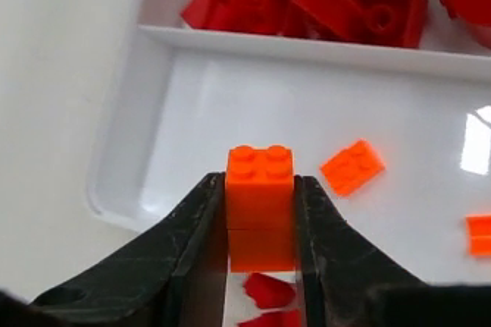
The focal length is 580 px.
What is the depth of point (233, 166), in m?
0.135
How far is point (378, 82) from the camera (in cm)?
27.9
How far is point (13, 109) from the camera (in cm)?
42.2
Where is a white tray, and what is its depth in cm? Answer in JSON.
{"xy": [119, 184], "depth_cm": 32.5}
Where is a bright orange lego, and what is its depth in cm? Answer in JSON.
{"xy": [260, 194], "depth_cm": 13.2}
